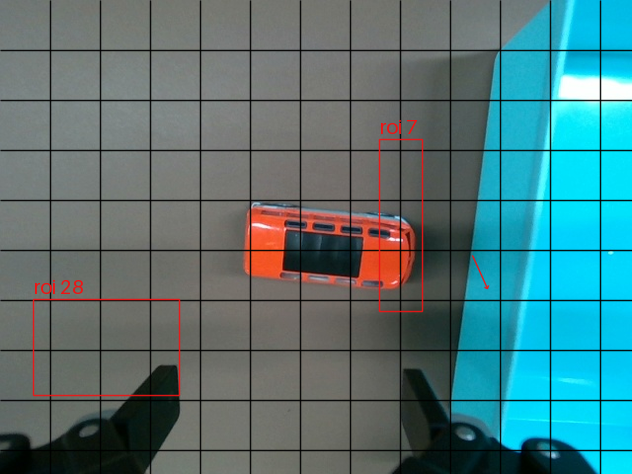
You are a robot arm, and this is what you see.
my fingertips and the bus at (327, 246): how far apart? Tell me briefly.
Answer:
The bus at (327, 246) lies roughly 0.10 m from the fingertips.
